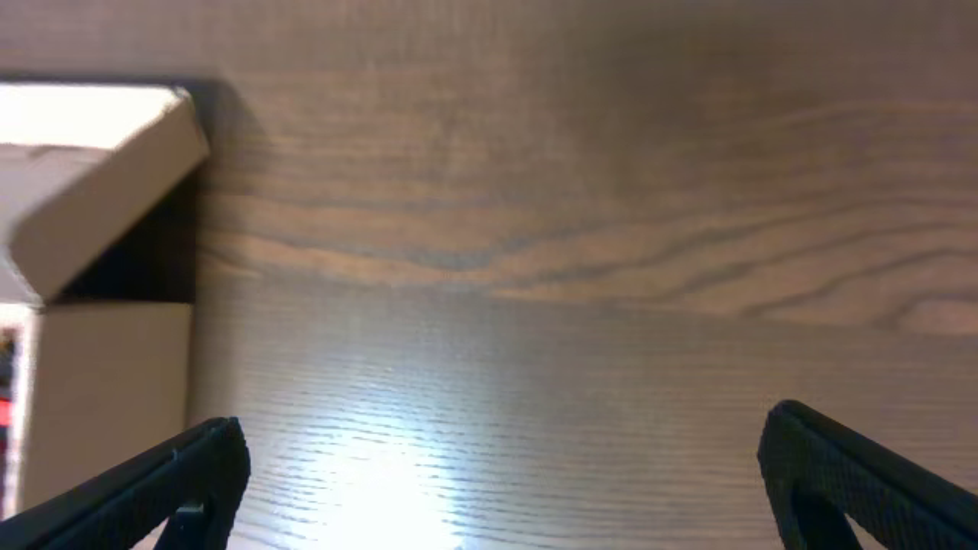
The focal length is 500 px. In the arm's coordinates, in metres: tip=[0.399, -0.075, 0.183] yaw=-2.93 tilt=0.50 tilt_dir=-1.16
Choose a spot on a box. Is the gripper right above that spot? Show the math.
Box: pixel (113, 410)
Spot straight below the gripper: (522, 352)
Gap right in the image ≈ -0.210 m
Gap up in the image ≈ -0.027 m
Image right, in the arm's axes = (cos(yaw), sin(yaw)) = (cos(-2.93), sin(-2.93)) = (-0.978, -0.210)
Image up, in the arm's axes = (-sin(yaw), cos(yaw)) = (0.210, -0.978)
Move = gap right × image right + gap up × image up = -0.210 × (-0.978, -0.210) + (-0.027) × (0.210, -0.978) = (0.200, 0.071) m
New position = tip + move = (0.399, -0.075) + (0.200, 0.071) = (0.599, -0.004) m
Length of the move = √(0.200² + 0.071²) = 0.212 m
Lined up (within 0.02 m)? 0.212 ≥ 0.02, so no
